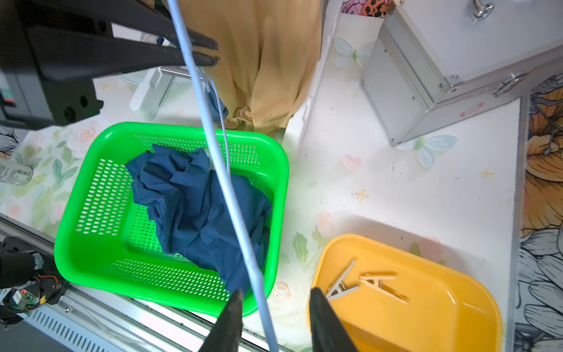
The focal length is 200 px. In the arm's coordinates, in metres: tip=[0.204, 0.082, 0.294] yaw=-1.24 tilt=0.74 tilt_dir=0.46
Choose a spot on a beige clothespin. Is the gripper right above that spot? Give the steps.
Beige clothespin: pixel (370, 280)
Going straight down, the gripper lands at: (295, 255)
Error right in the image ≈ 0.130 m
Error up in the image ≈ -0.036 m
Image right, in the arm's axes = (cos(yaw), sin(yaw)) = (cos(-1.24), sin(-1.24)) = (0.325, -0.946)
Image up, in the arm's axes = (-sin(yaw), cos(yaw)) = (0.946, 0.325)
Move = error right · image right + error up · image up = 0.130 · (0.325, -0.946) + (-0.036) · (0.946, 0.325) = (0.008, -0.135) m
Goal = tip + move = (0.204, 0.082) + (0.008, -0.135) = (0.212, -0.053) m
Length of the move = √(0.008² + (-0.135)²) = 0.135 m
Lined up (within 0.02 m)? 0.135 ≥ 0.02, so no
